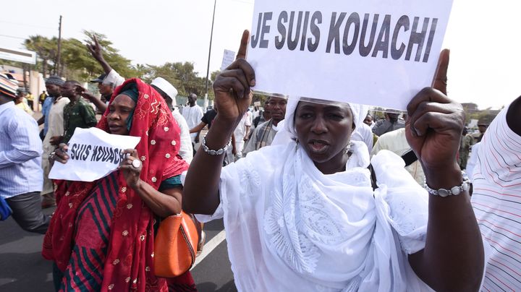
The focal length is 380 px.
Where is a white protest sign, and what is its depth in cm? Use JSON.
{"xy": [92, 155], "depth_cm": 110.0}
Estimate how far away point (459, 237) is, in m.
0.624
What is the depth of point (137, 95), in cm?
120.0
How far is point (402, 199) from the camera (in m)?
0.755
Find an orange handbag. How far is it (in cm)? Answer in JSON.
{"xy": [175, 246], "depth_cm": 113.7}
